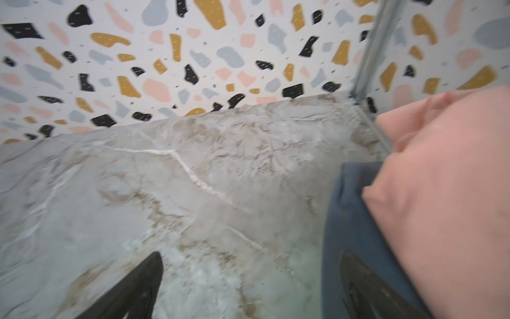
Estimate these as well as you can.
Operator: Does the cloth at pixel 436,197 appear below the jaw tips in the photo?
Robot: No.
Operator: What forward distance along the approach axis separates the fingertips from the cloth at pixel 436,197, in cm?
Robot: Approximately 2.6 cm.
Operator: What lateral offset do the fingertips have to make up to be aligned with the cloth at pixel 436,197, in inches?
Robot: Right 4.6 in.
